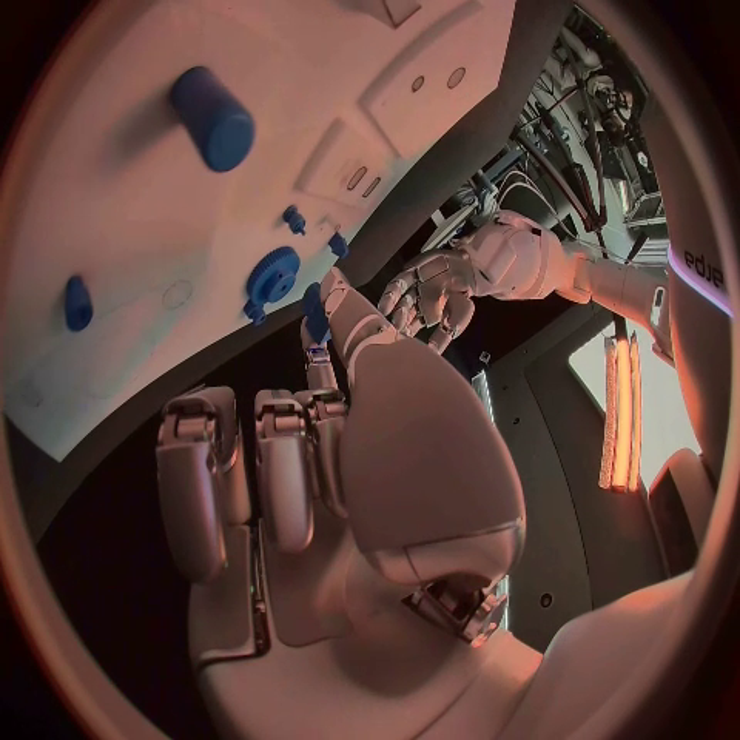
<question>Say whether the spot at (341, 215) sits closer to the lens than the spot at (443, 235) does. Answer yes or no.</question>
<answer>Yes</answer>
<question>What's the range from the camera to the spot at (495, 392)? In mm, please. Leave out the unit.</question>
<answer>2408</answer>
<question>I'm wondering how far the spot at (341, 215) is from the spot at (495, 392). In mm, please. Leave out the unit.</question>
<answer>2830</answer>
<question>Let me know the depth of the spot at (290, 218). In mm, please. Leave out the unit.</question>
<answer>142</answer>
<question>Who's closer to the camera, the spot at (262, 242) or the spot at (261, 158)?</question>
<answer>spot at (261, 158)</answer>
